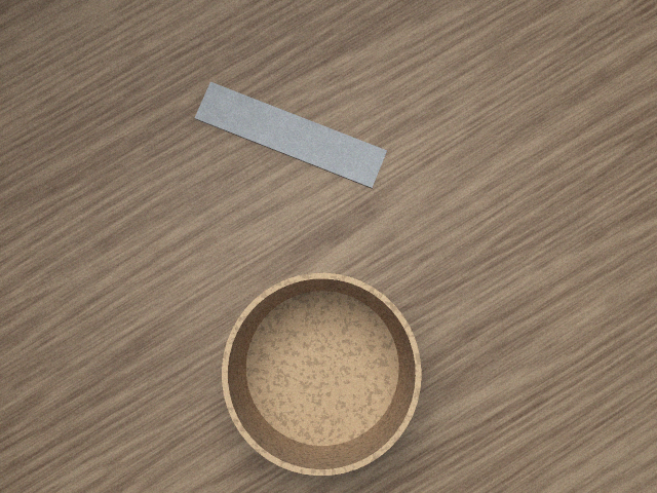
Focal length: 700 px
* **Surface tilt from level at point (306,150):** 0 deg
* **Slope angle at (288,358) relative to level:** 0 deg
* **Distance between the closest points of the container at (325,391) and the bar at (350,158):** 2.7 inches
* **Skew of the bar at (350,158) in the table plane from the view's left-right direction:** 22 deg
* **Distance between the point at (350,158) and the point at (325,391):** 6.1 inches
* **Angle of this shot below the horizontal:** 83 deg
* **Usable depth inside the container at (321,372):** 2.6 inches
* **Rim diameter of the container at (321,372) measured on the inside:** 4.1 inches
